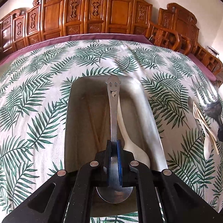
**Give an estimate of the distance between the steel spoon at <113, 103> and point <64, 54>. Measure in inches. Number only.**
13.6

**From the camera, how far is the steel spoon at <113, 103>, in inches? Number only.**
5.2

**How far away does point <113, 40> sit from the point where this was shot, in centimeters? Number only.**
43.3

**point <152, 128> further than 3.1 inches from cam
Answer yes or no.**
yes

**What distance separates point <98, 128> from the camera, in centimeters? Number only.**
18.5

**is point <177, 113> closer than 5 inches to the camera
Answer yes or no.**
no

